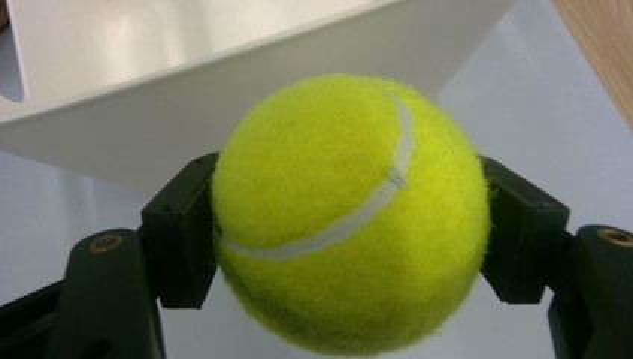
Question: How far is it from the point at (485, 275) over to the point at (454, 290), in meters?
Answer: About 0.024 meters apart.

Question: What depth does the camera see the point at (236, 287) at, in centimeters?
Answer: Approximately 7.6 centimeters.

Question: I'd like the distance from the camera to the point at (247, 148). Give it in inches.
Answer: The point at (247, 148) sits about 3.1 inches away.

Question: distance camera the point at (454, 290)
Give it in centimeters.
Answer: Looks like 6.9 centimeters.

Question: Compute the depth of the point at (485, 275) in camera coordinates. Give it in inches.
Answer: Approximately 3.4 inches.

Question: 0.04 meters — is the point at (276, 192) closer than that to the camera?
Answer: No

